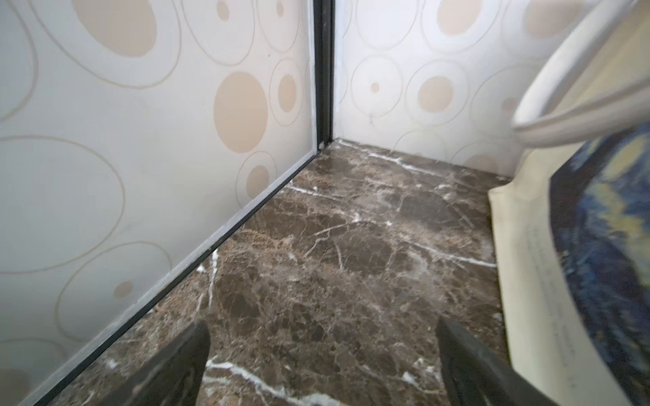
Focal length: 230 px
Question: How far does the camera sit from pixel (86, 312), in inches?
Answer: I'd estimate 8.7 in.

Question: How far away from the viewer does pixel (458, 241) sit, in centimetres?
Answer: Looks like 27.5 cm.

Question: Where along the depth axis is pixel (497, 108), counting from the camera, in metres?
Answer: The camera is 0.379 m from pixel (497, 108).

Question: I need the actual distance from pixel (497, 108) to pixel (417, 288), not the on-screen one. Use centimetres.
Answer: My estimate is 33.7 cm.

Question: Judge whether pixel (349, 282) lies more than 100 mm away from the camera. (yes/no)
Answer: Yes.

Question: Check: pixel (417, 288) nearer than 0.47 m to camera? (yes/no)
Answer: Yes.

